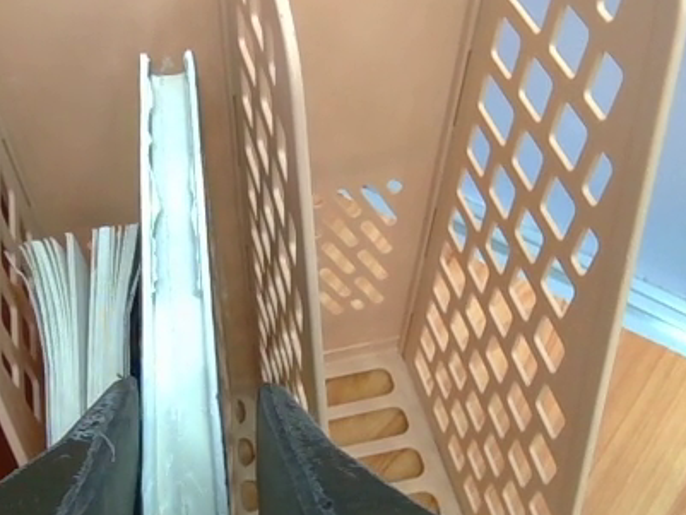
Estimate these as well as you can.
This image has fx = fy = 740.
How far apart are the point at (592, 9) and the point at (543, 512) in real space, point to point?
170 millimeters.
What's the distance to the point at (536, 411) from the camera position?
265 millimeters.
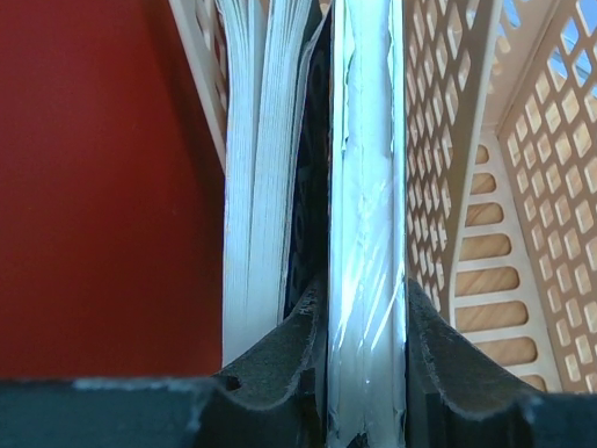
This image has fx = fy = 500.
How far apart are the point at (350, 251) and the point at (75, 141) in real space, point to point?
66 millimeters.
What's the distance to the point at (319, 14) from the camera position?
153 millimeters.
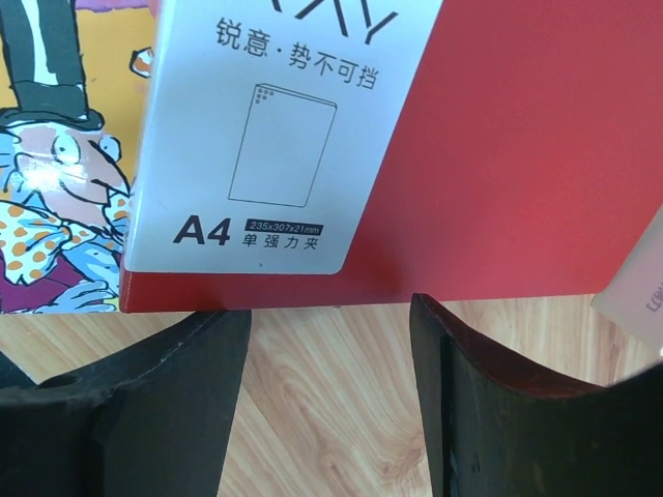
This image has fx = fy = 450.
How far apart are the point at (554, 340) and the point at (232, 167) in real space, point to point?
218 millimeters.
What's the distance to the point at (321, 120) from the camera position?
103 millimeters.
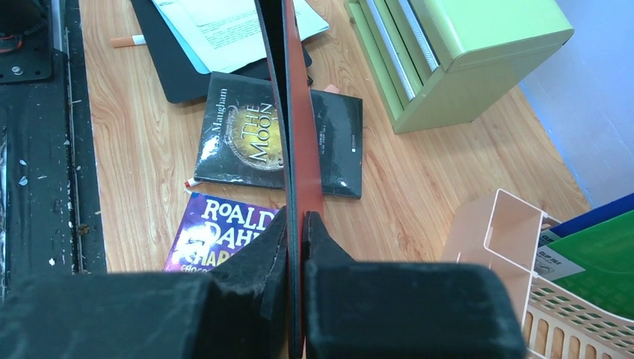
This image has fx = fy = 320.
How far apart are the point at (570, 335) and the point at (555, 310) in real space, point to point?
53 millimeters.
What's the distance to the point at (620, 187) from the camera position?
484 millimeters.
